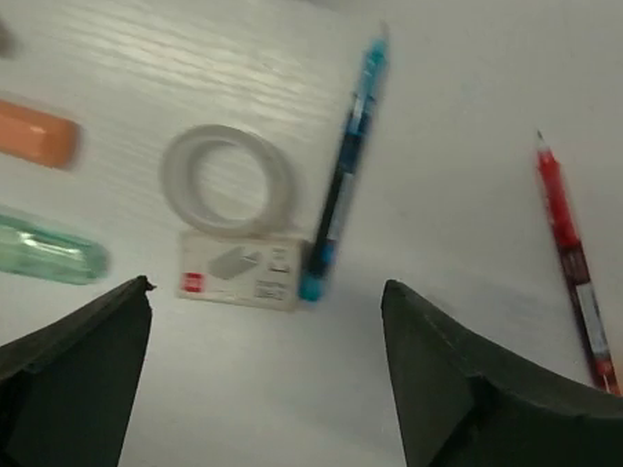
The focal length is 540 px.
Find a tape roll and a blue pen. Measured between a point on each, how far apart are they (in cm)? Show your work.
Tape roll: pixel (182, 156), depth: about 23.9 cm
Blue pen: pixel (360, 117), depth: about 23.3 cm
Difference across the image: about 7.9 cm
Depth difference = 23.9 - 23.3 = 0.6 cm
Straight-line distance = sqrt(difference across the image^2 + depth difference^2) = sqrt(7.9^2 + 0.6^2) = 7.9 cm
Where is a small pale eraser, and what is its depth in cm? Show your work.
Pixel: (235, 270)
Edges: (181, 267), (300, 275)
Apparent size = sqrt((300 - 181)^2 + (275 - 267)^2) = 119 px
Actual size: about 5.2 cm
Depth = focal length * actual size / apparent size = 540 * 5.2 / 119 = 23.6 cm
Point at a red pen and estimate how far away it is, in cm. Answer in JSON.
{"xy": [571, 252], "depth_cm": 22.2}
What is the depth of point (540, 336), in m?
0.235
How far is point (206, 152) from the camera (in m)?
0.245
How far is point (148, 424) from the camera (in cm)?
27.0
